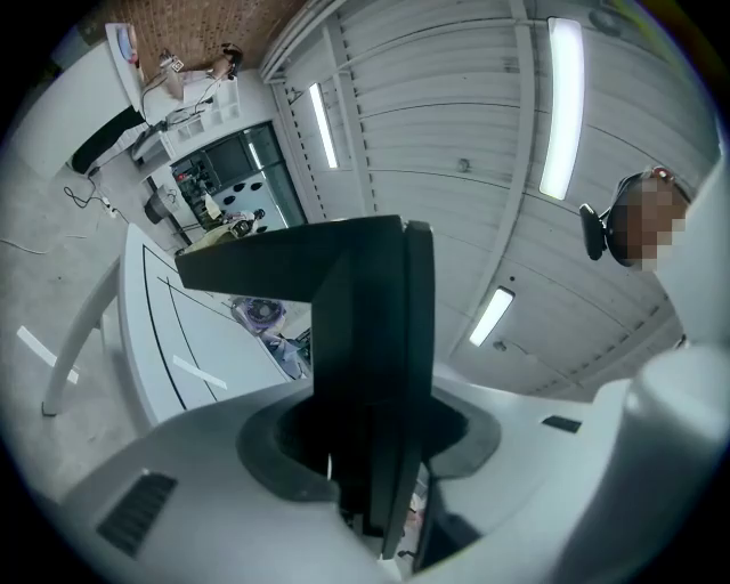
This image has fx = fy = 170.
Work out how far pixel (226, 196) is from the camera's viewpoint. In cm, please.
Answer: about 260.7 cm
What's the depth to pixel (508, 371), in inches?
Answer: about 93.6 in
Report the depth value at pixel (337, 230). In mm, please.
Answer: about 75 mm
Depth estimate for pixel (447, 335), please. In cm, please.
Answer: about 324.7 cm
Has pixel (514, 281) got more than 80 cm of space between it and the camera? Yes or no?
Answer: yes
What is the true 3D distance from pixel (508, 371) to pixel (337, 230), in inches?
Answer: about 146.4 in
